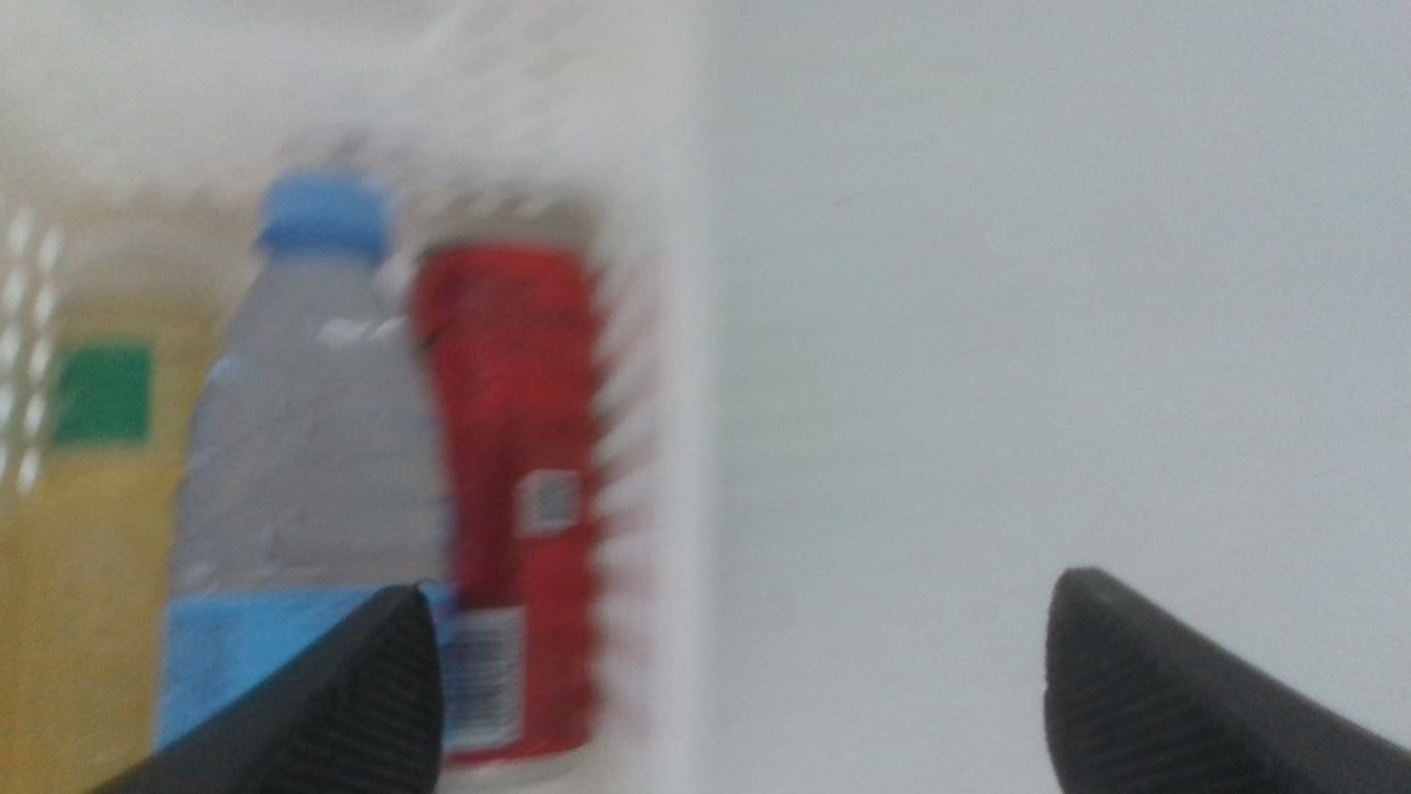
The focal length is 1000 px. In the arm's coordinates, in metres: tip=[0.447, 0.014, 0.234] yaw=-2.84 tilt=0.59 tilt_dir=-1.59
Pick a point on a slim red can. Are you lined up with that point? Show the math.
Slim red can: pixel (512, 508)
Spot straight below the gripper: (610, 609)
Offset right in the picture: about -0.027 m
Offset up in the picture: about 0.028 m
Picture right, in the arm's axes = (cos(yaw), sin(yaw)) = (cos(-2.84), sin(-2.84)) = (-0.955, -0.297)
Picture up, in the arm's axes = (-sin(yaw), cos(yaw)) = (0.297, -0.955)
Move = offset right * picture right + offset up * picture up = -0.027 * (-0.955, -0.297) + 0.028 * (0.297, -0.955) = (0.034, -0.019) m
Goal = tip + move = (0.447, 0.014) + (0.034, -0.019) = (0.481, -0.005) m
Length of the move = sqrt(0.034^2 + (-0.019)^2) = 0.039 m
Lined up (within 0.02 m)? 0.039 >= 0.02, so no
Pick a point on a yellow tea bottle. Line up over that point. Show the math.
Yellow tea bottle: pixel (80, 530)
Spot straight below the gripper: (610, 609)
Offset right in the picture: about -0.141 m
Offset up in the picture: about 0.028 m
Picture right, in the arm's axes = (cos(yaw), sin(yaw)) = (cos(-2.84), sin(-2.84)) = (-0.955, -0.297)
Picture up, in the arm's axes = (-sin(yaw), cos(yaw)) = (0.297, -0.955)
Move = offset right * picture right + offset up * picture up = -0.141 * (-0.955, -0.297) + 0.028 * (0.297, -0.955) = (0.143, 0.015) m
Goal = tip + move = (0.447, 0.014) + (0.143, 0.015) = (0.590, 0.029) m
Length of the move = sqrt(0.143^2 + 0.015^2) = 0.144 m
Lined up to begin with (within 0.02 m)? 0.144 >= 0.02, so no
